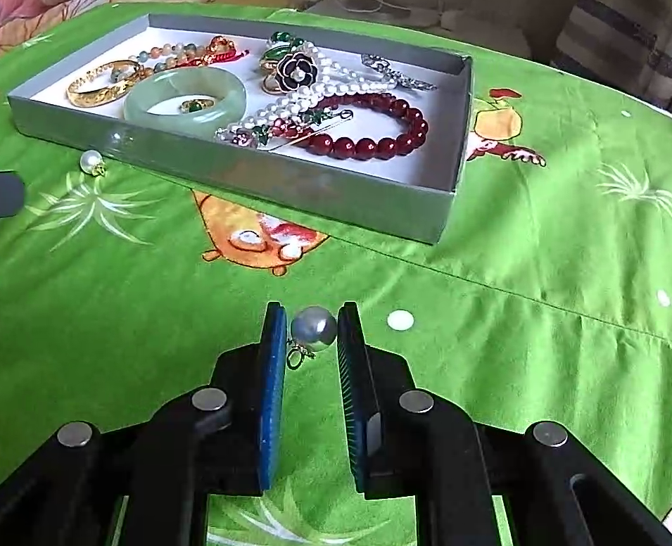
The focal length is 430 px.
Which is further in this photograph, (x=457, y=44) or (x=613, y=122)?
(x=457, y=44)

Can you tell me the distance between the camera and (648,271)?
19.2cm

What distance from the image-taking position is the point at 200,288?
17.4 centimetres

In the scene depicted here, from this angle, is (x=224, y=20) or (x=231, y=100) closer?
(x=231, y=100)

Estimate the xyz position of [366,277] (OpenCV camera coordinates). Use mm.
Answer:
(13, 2, 184)

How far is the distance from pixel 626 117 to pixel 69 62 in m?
0.477

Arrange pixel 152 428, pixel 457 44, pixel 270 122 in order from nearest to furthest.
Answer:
pixel 152 428 → pixel 270 122 → pixel 457 44

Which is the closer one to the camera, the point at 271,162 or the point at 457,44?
the point at 271,162

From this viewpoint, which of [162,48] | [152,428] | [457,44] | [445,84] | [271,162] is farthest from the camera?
[457,44]

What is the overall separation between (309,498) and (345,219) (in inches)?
4.86

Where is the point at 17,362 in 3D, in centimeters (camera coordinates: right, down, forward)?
(-12.8, 4.2, 14.0)

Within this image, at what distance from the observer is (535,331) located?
16.8 cm

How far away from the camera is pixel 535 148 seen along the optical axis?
0.258 meters

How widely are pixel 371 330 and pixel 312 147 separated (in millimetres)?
114

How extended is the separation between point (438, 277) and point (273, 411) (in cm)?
12.2

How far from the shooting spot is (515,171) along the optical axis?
23.8 centimetres

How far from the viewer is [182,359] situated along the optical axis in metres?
0.153

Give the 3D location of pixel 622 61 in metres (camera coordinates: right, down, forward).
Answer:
(0.498, -0.334, 0.554)

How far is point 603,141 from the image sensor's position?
0.276 meters

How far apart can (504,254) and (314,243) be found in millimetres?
90

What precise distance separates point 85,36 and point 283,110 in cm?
31.2

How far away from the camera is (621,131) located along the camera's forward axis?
0.291 m

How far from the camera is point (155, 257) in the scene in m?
0.182
